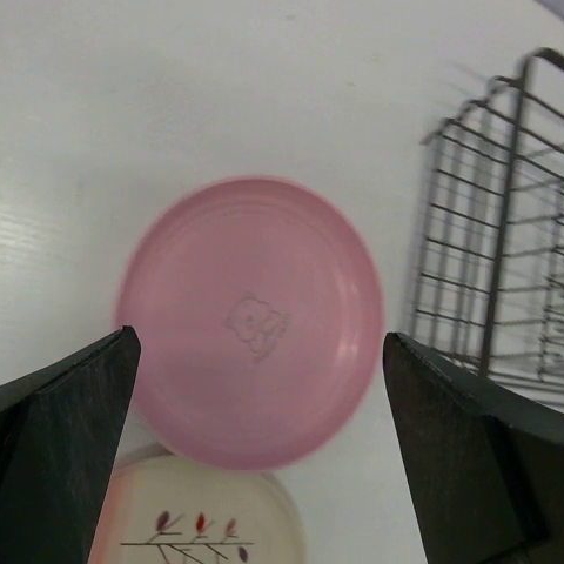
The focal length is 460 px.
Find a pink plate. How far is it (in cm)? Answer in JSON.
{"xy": [250, 300], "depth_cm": 33.2}
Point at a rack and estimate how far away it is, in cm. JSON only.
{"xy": [541, 202], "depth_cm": 48.0}
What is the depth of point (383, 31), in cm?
39.0
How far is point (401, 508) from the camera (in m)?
0.397
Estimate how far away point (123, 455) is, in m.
0.292
